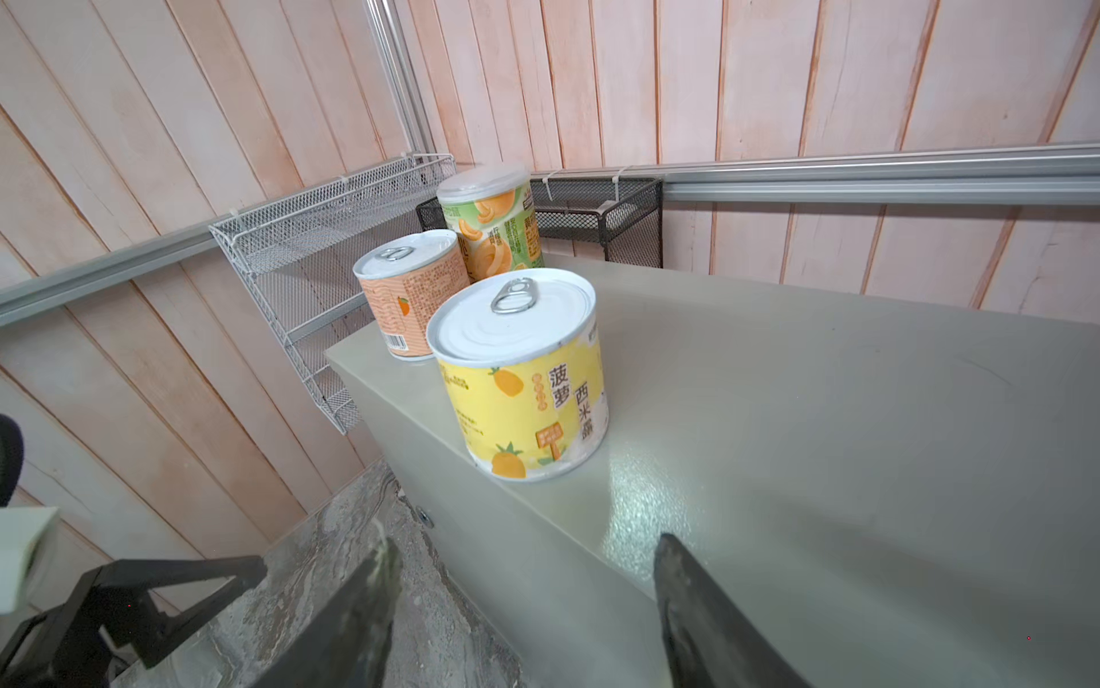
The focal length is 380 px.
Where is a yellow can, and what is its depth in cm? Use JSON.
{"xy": [523, 382], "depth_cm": 14.2}
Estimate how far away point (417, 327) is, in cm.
25.6
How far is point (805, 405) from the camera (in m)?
0.169
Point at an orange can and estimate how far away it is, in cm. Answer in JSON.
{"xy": [410, 298], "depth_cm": 24.7}
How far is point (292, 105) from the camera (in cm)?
55.1
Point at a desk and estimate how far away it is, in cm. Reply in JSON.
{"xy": [834, 417], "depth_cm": 16.0}
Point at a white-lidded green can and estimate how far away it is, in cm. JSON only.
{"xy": [494, 227], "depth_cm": 28.7}
